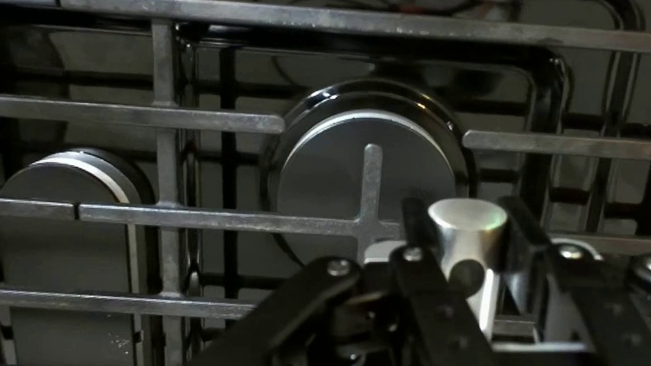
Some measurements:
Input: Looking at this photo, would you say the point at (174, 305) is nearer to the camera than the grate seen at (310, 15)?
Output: nope
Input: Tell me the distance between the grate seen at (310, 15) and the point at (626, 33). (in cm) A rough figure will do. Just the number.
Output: 15
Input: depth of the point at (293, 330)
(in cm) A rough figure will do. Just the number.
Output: 10
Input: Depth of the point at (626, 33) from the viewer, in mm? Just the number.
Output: 223
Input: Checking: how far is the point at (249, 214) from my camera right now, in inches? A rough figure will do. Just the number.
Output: 10
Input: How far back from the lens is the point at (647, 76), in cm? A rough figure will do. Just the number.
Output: 26
